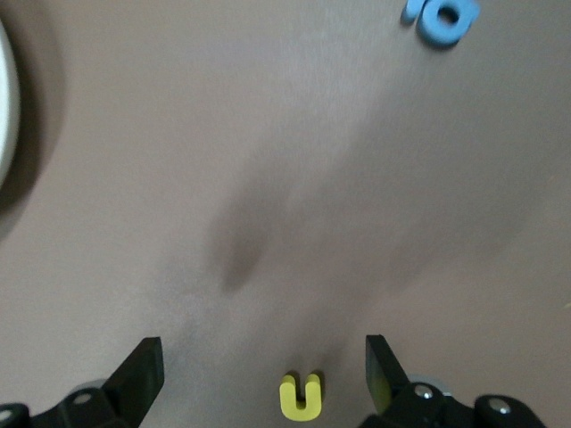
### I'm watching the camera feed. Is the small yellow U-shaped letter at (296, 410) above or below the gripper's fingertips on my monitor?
below

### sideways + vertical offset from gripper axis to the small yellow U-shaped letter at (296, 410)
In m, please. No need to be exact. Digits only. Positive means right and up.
(0.02, -0.05)

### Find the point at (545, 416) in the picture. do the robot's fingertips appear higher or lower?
higher

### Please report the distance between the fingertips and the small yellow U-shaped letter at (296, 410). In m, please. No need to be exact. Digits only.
0.06

